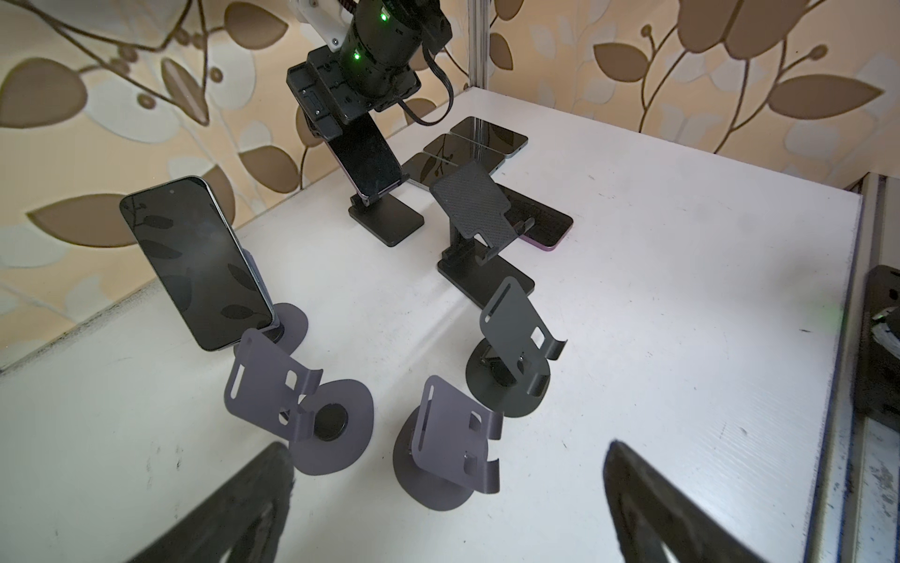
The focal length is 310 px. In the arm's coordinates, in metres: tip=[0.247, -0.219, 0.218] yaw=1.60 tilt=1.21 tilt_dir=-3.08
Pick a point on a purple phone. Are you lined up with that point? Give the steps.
Purple phone: at (371, 155)
Spot straight below the gripper: (468, 542)
Gap right in the picture: about -0.104 m
Gap up in the picture: about 0.372 m
Picture right, in the arm's axes = (cos(yaw), sin(yaw)) = (cos(1.60), sin(1.60)) = (-0.029, 1.000)
Picture up, in the arm's axes = (-sin(yaw), cos(yaw)) = (-1.000, -0.029)
Move = gap right * picture right + gap up * picture up = -0.104 * (-0.029, 1.000) + 0.372 * (-1.000, -0.029) = (-0.369, -0.115) m
Target = tip + move = (0.247, -0.219) + (-0.369, -0.115) = (-0.122, -0.334) m
Distance to move = sqrt((-0.369)^2 + (-0.115)^2) = 0.387 m
Lined up (within 0.02 m)? 0.387 >= 0.02, so no
